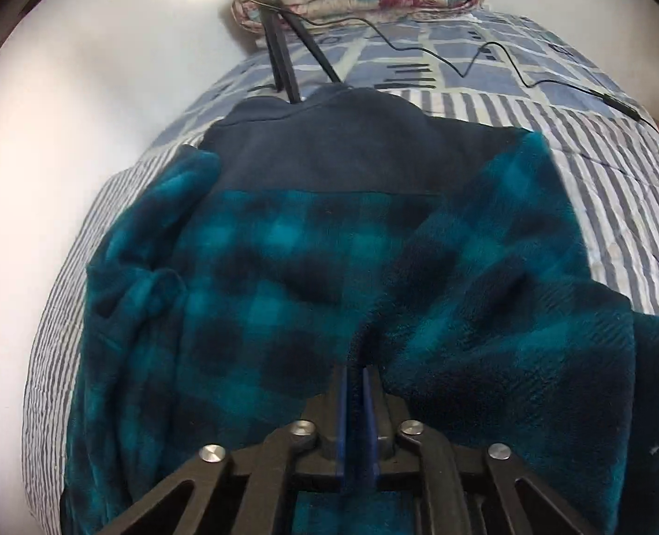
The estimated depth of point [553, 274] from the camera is 12.1 centimeters.
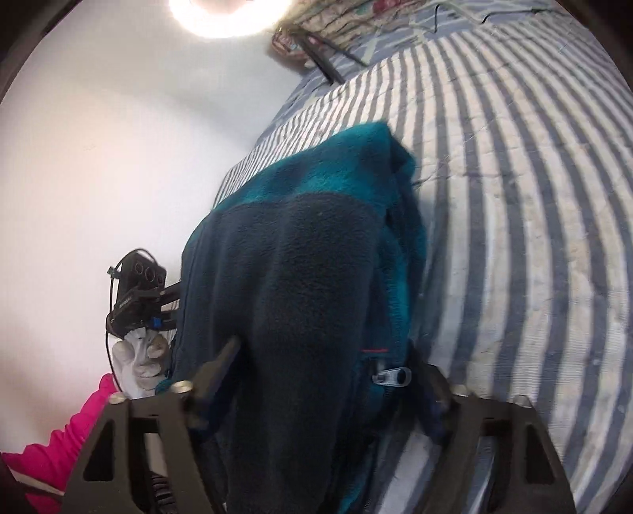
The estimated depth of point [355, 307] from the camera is 8.1 centimeters.
